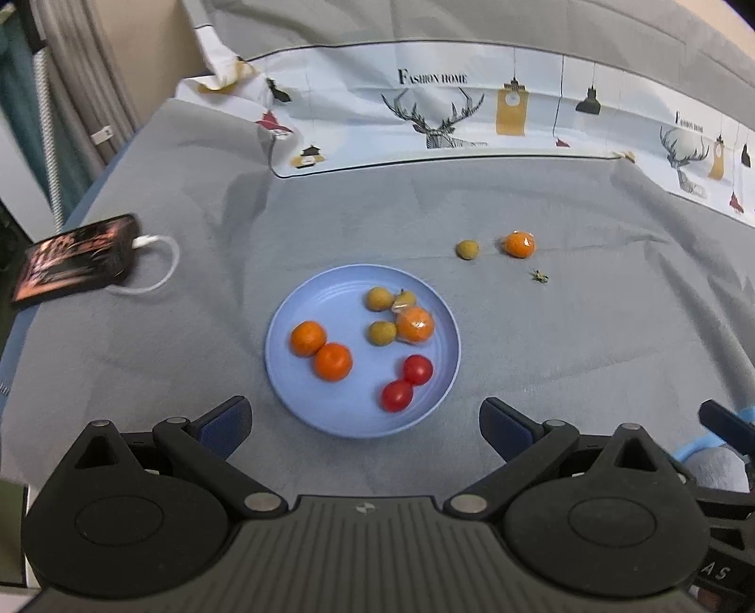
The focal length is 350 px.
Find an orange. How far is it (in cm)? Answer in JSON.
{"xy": [307, 337], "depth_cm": 34.4}
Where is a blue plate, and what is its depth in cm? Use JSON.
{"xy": [344, 409], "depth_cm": 33.4}
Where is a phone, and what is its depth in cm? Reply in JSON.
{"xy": [93, 256], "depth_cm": 23.9}
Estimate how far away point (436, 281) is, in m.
0.422
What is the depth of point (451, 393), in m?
0.346
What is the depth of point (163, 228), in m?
0.301
